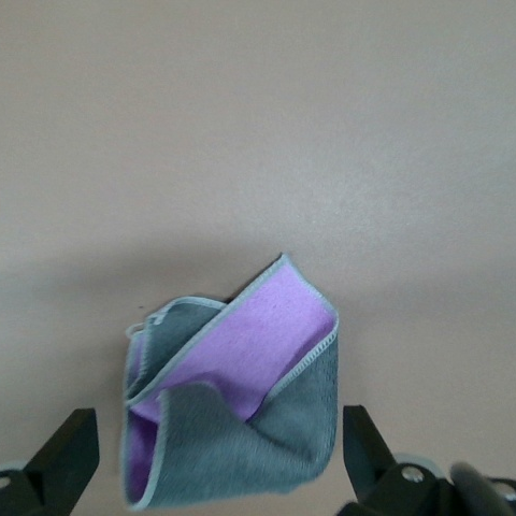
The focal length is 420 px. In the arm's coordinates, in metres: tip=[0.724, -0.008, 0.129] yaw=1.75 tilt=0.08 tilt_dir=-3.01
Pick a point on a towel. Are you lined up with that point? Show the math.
Towel: at (230, 384)
Where the gripper would land: (230, 342)
Gap right in the image ≈ -0.001 m
Gap up in the image ≈ -0.028 m
Image right, in the arm's axes = (cos(yaw), sin(yaw)) = (cos(1.75), sin(1.75)) = (-0.178, 0.984)
Image up, in the arm's axes = (-sin(yaw), cos(yaw)) = (-0.984, -0.178)
Move = gap right * image right + gap up * image up = -0.001 * (-0.178, 0.984) + (-0.028) * (-0.984, -0.178) = (0.028, 0.004) m
New position = tip + move = (0.724, -0.008) + (0.028, 0.004) = (0.752, -0.004) m
Length of the move = sqrt(0.028^2 + 0.004^2) = 0.028 m
Lined up (within 0.02 m)? 0.028 >= 0.02, so no
